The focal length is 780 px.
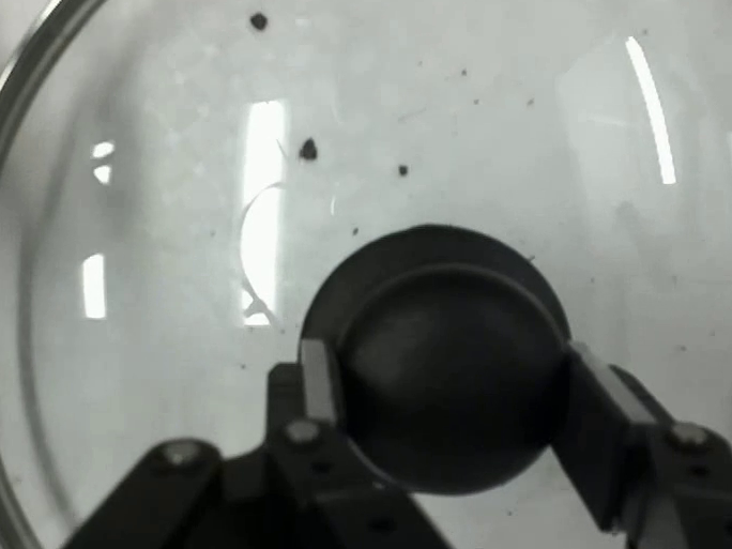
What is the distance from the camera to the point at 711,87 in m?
0.224

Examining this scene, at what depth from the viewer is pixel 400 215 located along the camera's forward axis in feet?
0.743

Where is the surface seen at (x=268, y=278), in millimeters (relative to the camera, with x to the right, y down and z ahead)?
(-29, 1, 226)

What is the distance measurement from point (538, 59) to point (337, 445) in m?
0.142

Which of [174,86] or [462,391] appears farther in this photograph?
[174,86]

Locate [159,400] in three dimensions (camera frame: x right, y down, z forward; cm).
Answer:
(-6.2, 3.8, 22.9)

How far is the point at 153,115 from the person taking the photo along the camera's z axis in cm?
22.5

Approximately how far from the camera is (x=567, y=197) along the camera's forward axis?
22.5cm

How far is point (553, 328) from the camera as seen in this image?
164mm

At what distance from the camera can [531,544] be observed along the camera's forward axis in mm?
232

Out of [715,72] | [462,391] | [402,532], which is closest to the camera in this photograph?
[402,532]

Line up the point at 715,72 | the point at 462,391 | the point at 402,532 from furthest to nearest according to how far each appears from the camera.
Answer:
the point at 715,72 > the point at 462,391 > the point at 402,532

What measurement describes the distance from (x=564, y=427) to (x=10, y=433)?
165mm

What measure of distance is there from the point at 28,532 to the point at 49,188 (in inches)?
3.99

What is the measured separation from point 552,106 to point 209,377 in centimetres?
12.4

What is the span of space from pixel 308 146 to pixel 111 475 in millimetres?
116

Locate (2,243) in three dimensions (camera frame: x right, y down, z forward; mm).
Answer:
(-108, -9, 227)

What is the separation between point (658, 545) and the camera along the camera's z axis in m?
0.114

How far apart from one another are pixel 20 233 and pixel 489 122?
0.459 ft

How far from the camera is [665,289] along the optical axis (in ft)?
0.741

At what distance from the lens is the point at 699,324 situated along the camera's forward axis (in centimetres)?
22.6

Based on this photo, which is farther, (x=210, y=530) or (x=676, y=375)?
(x=676, y=375)

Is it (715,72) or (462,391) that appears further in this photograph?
(715,72)
